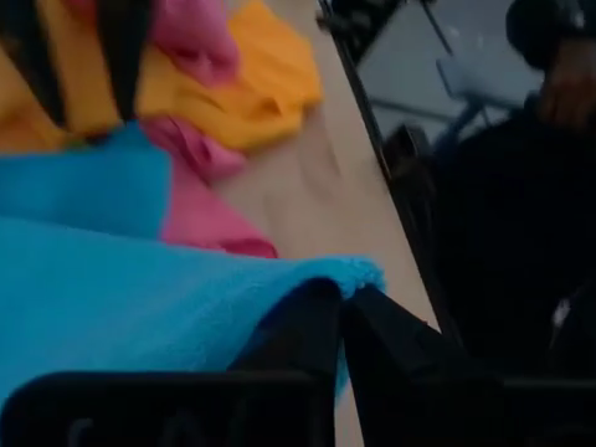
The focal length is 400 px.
Looking through the camera, pixel (343, 401) is about 29.4 centimetres away.
The estimated distance from pixel (113, 63) to the blue towel at (345, 276) is 16.9 centimetres.
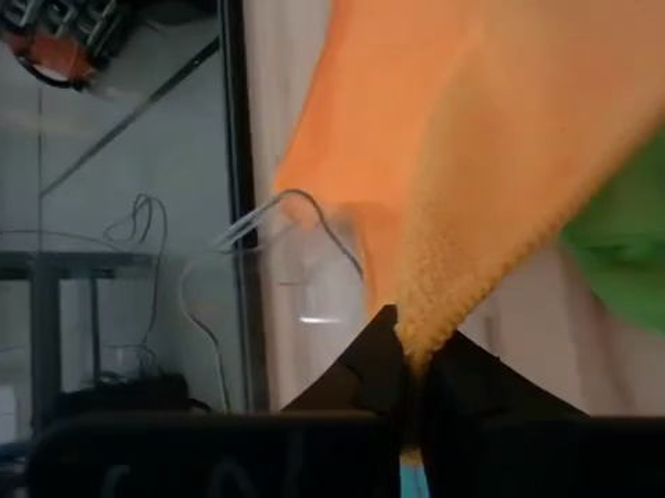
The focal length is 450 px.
Looking through the camera, the orange-yellow towel at (420, 321) is about 8.8 centimetres away.
The estimated distance from pixel (39, 410) to the orange-yellow towel at (420, 321) is 244.8 centimetres.
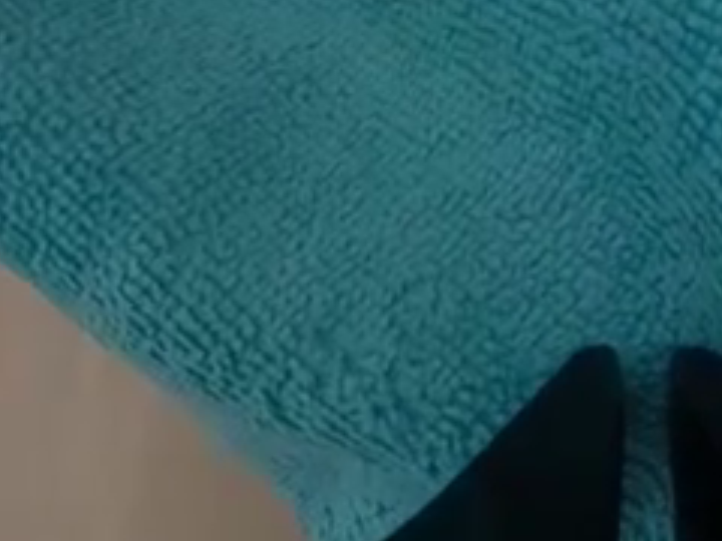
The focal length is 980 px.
Looking through the camera, the teal towel at (503, 133) is about 11.9 centimetres away.
The estimated distance from pixel (130, 76) to the teal towel at (503, 133) is 5.1 centimetres.
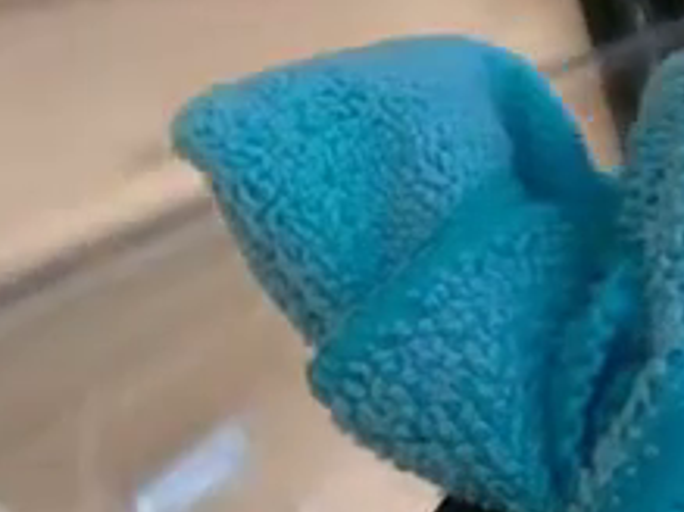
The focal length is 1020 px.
Looking through the camera, pixel (423, 104) is about 10.4 centimetres away.
The estimated distance from pixel (279, 135) to pixel (648, 298) is 3.9 centimetres.
